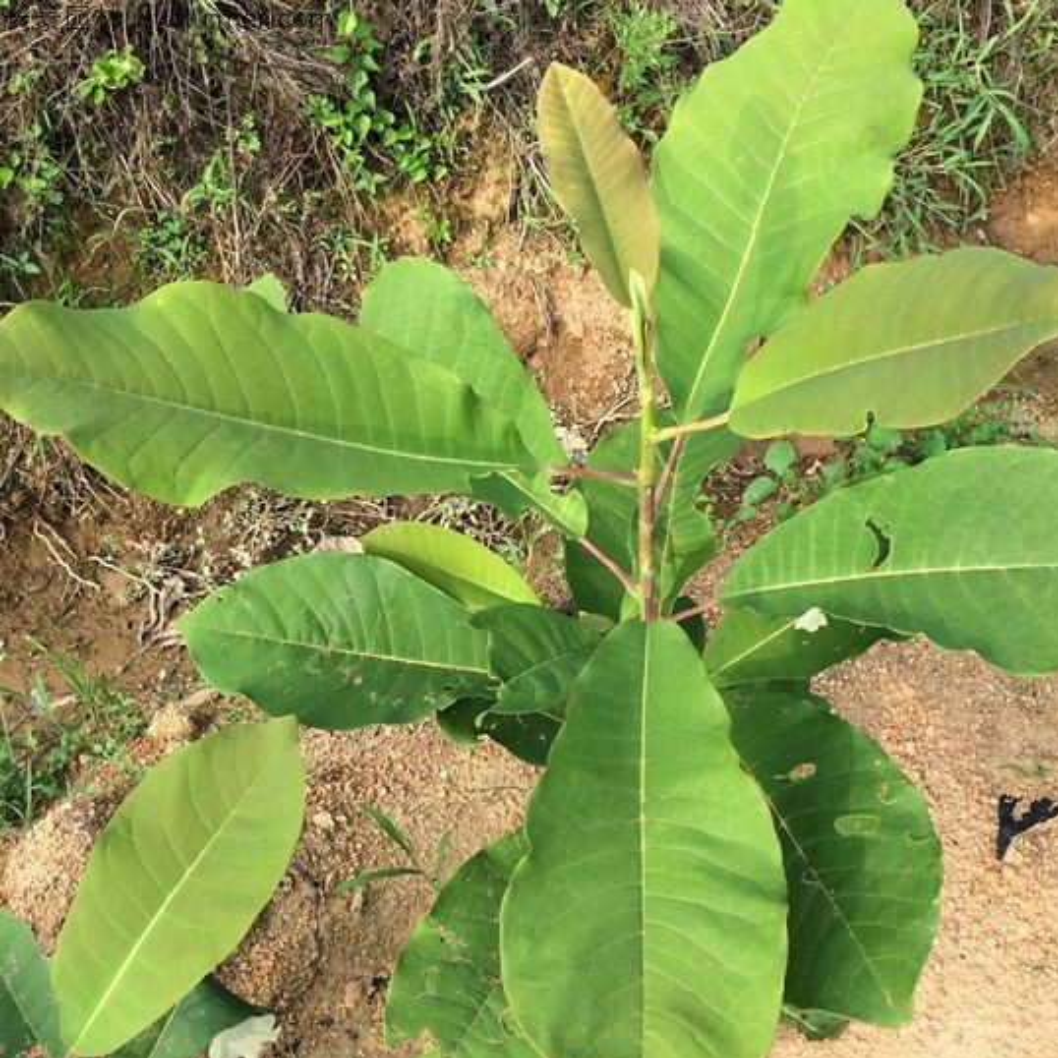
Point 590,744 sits 37.7 in from the camera.
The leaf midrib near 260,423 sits 35.4 in from the camera.
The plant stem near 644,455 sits 39.3 in from the camera.
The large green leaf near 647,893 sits 36.6 in from the camera.
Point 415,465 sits 36.8 in from the camera.
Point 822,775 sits 42.6 in from the camera.
